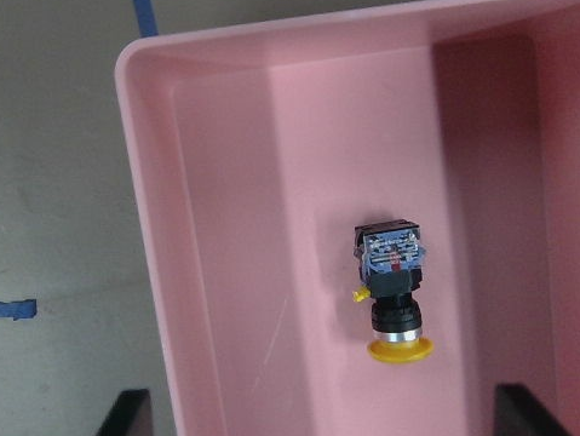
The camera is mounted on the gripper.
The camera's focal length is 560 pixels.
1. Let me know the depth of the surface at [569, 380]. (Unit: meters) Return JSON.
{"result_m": 0.362}
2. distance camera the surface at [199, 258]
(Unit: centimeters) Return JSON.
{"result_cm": 33.9}
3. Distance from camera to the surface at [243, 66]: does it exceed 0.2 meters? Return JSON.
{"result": true}
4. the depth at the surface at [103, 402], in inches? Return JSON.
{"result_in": 13.9}
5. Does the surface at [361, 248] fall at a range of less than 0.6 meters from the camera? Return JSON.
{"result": true}
